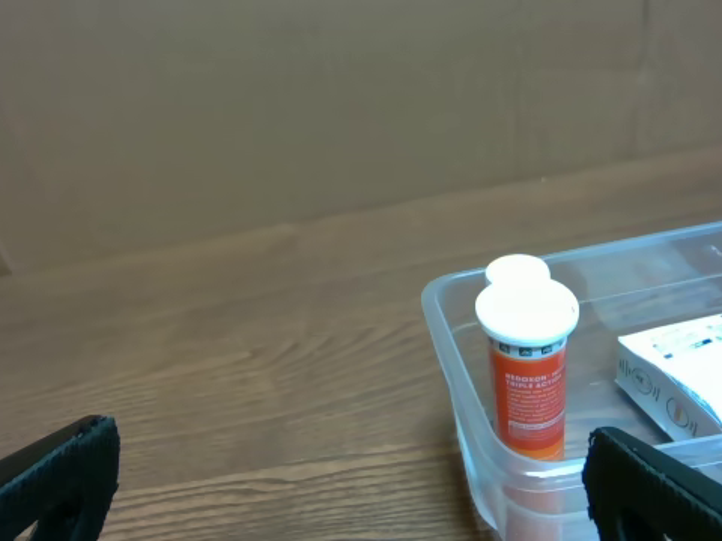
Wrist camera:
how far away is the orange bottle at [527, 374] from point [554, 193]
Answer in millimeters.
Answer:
451 mm
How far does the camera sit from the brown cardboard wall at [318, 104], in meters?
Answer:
0.556 m
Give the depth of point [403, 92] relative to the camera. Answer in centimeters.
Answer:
55.8 cm
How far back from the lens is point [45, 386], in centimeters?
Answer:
40.4 cm
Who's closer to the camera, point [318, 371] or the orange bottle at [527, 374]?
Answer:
the orange bottle at [527, 374]
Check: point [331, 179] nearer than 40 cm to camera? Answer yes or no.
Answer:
no
